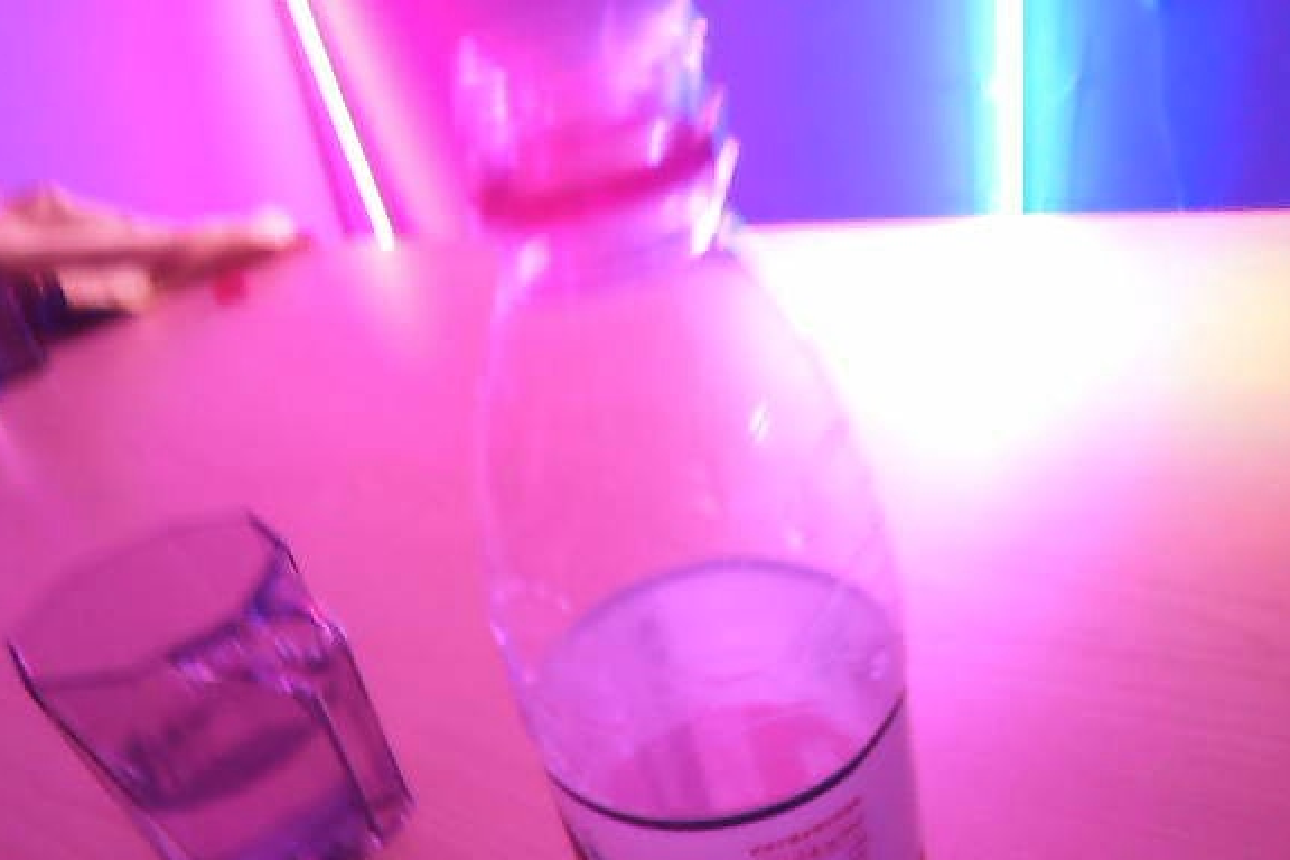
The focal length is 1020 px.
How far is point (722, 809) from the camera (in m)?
0.154
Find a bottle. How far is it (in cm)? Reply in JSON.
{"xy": [711, 670], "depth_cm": 14.8}
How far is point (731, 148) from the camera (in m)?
2.026
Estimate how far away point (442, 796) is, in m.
0.352
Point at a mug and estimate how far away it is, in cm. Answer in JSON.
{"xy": [220, 706], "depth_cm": 27.7}
